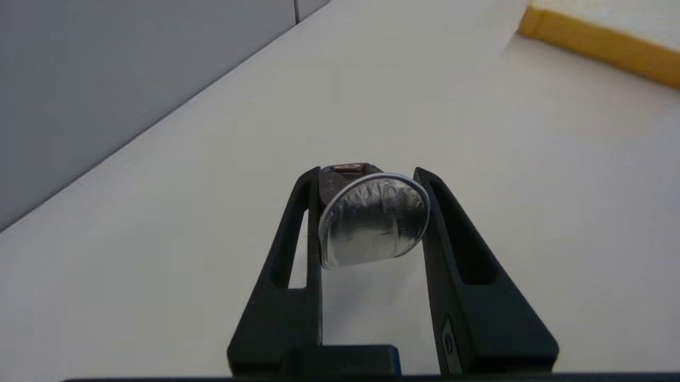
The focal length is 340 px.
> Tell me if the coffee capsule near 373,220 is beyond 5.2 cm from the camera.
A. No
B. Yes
B.
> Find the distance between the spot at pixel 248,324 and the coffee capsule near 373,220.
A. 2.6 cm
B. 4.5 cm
B.
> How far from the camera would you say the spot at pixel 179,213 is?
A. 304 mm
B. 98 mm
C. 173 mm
C.
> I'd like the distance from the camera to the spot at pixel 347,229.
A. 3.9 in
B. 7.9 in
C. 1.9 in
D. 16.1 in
A.
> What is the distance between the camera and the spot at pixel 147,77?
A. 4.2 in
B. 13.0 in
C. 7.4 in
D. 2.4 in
C.
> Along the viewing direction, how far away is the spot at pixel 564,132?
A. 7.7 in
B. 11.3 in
A.
